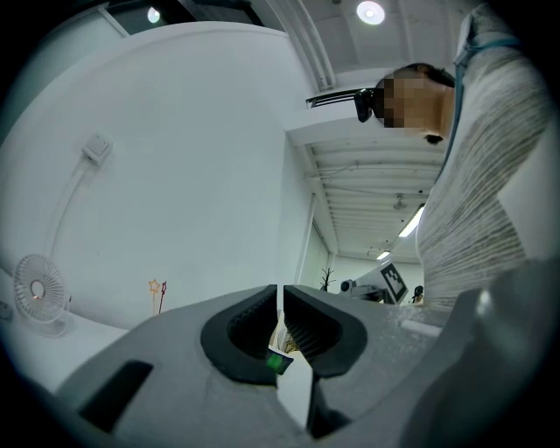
Operator: From where the camera stands, is the surface at (366, 145) or the surface at (339, 237) closer? Reply in plain English.
Robot: For the surface at (366, 145) versus the surface at (339, 237), closer to the camera is the surface at (366, 145).
Operator: what is distance of the surface at (269, 250) to the camera
Reply in plain English.
Robot: Judging by eye, the surface at (269, 250) is 1.10 meters from the camera.
Operator: what is distance of the surface at (326, 199) to the camera
Reply in plain English.
Robot: The depth of the surface at (326, 199) is 2.48 meters.
Operator: Compute the depth of the surface at (358, 150) in camera coordinates. Reply in plain English.
Robot: The depth of the surface at (358, 150) is 1.43 meters.
